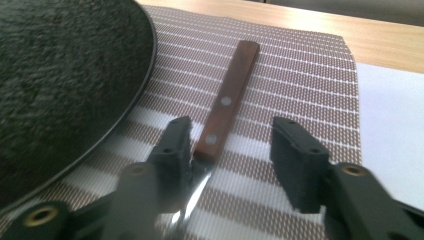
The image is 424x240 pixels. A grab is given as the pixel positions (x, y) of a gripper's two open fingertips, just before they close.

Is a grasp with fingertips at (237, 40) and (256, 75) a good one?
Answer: No

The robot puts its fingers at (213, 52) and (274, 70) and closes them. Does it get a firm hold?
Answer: Yes

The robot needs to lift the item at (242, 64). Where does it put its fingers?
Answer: [[219, 52], [268, 67]]

